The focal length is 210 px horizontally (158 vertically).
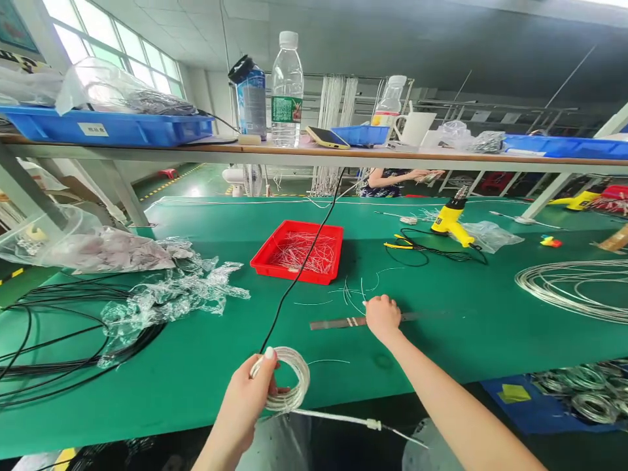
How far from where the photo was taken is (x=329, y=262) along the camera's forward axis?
0.713m

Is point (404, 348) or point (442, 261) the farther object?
point (442, 261)

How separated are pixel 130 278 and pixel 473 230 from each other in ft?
4.547

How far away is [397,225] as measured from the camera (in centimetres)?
106.4

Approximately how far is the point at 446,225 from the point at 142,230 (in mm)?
1304

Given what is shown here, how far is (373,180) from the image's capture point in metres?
1.560

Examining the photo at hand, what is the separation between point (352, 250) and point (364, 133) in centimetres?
49.7

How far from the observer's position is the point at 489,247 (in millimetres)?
912

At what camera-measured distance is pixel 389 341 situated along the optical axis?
409mm

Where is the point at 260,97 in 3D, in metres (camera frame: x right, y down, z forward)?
(-0.126, -0.419, 0.473)

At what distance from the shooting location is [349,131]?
54.7 centimetres

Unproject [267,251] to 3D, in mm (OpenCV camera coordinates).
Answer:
(-156, 72, 688)

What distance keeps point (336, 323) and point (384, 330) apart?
0.112 m

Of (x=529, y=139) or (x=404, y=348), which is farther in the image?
(x=529, y=139)

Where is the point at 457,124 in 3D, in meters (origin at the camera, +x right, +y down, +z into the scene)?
(0.413, -0.425, 0.633)

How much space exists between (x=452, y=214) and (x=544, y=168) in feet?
1.139

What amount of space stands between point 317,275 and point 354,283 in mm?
116

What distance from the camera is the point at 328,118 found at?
6.968ft

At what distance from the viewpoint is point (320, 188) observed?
9.008ft

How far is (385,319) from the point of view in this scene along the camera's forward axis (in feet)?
1.490
